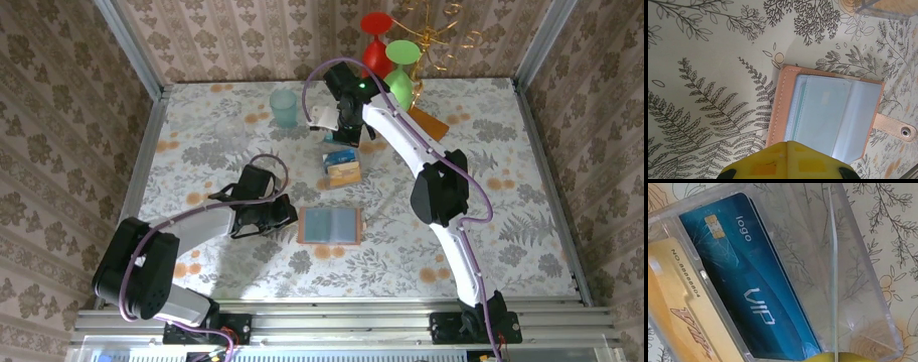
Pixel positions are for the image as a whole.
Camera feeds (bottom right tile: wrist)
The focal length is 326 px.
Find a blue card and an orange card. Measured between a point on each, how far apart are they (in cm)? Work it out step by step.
Blue card: at (751, 278), depth ~ 14.5 cm
Orange card: at (680, 311), depth ~ 15.4 cm
Difference across the image ~ 4.0 cm
Depth difference = 15.4 - 14.5 = 0.9 cm
Total distance = sqrt(difference across the image**2 + depth difference**2) = sqrt(4.0**2 + 0.9**2) = 4.1 cm
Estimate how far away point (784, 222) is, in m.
0.190
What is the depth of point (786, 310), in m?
0.149
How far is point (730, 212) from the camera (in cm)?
13.7
